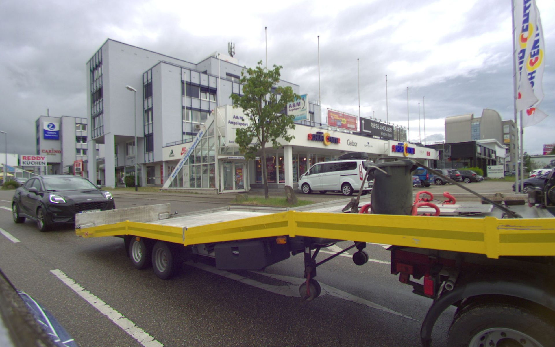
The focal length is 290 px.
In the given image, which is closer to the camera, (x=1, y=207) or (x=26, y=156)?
(x=1, y=207)

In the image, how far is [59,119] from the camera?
71710 millimetres

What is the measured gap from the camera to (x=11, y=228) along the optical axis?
8.45 m

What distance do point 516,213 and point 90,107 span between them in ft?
152

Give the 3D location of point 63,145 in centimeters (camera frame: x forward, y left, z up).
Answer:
(6979, 5068, 625)

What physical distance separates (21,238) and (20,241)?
0.60 m

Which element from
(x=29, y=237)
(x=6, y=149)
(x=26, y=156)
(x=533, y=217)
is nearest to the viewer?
(x=533, y=217)

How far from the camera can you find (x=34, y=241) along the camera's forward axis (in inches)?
263

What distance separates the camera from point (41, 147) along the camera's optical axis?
70213 mm

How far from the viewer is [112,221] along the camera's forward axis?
21.1ft

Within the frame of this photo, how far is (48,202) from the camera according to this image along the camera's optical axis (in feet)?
24.7

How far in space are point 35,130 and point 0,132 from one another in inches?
1409

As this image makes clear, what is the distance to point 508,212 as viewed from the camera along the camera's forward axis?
2186 mm

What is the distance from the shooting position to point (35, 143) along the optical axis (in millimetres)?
75707

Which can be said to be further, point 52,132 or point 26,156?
point 52,132

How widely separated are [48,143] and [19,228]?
78.1 meters

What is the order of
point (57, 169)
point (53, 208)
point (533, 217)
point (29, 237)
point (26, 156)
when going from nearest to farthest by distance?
point (533, 217), point (29, 237), point (53, 208), point (26, 156), point (57, 169)

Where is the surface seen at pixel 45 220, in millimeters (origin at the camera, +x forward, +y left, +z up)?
(7456, 5876, -1196)

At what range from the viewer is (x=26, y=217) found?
27.9ft

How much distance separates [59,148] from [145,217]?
268 ft

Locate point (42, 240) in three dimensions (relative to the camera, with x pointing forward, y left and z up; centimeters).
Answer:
(665, 533, -153)

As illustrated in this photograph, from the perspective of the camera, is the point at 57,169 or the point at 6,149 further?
the point at 57,169

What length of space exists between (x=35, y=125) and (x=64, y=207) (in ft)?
295
